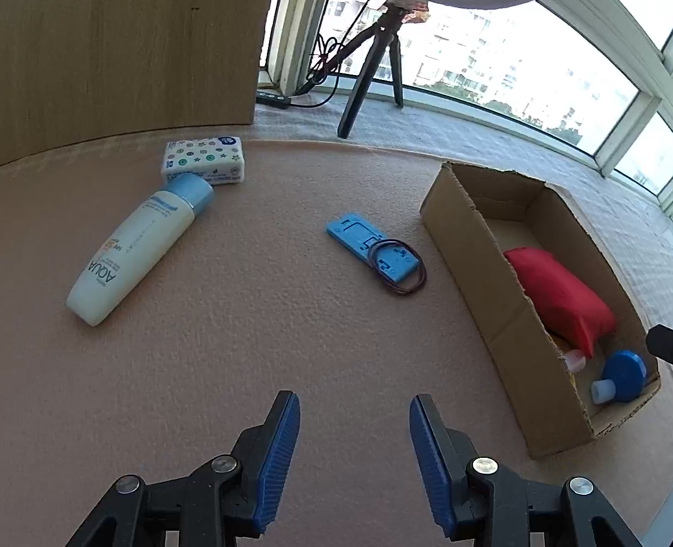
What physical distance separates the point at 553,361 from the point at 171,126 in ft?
1.445

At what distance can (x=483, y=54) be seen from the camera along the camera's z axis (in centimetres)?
49.2

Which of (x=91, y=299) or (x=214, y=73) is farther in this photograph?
(x=214, y=73)

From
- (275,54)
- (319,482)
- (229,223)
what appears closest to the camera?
(319,482)

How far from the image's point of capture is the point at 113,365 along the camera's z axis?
170 mm

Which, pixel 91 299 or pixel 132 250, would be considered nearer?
pixel 91 299

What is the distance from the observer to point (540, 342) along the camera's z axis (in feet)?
0.598

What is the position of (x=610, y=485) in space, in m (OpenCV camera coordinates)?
(0.244, 0.180, 0.174)

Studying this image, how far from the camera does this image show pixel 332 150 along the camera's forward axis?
0.363 meters

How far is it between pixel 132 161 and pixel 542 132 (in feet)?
2.689

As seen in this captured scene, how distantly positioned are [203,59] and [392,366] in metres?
0.368

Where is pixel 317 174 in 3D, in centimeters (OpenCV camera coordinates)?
(-1.9, -10.0, 32.7)

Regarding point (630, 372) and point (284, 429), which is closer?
point (284, 429)

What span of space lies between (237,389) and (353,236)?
0.500ft

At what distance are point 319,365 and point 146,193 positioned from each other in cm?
22.1

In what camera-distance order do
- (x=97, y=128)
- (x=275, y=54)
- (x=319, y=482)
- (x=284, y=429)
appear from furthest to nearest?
(x=275, y=54) → (x=97, y=128) → (x=319, y=482) → (x=284, y=429)

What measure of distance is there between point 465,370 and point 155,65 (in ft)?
1.420

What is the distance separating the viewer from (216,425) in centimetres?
16.5

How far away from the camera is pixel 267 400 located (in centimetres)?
18.2

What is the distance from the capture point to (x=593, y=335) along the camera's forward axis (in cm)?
21.1

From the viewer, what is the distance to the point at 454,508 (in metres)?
0.058

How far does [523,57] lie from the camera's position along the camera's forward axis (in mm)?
495

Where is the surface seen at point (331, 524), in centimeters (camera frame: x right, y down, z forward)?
(-0.4, 13.4, 14.2)
